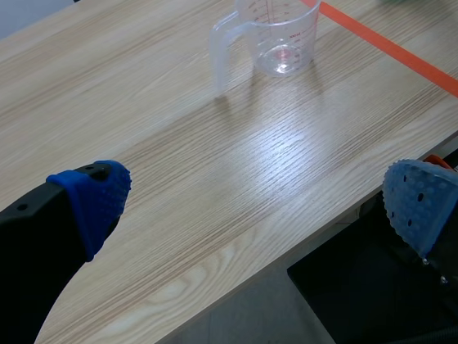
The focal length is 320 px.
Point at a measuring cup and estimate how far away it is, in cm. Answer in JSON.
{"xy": [280, 26], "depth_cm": 31.7}
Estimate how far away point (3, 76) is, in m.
0.504
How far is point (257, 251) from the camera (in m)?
0.286
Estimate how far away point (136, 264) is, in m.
0.299
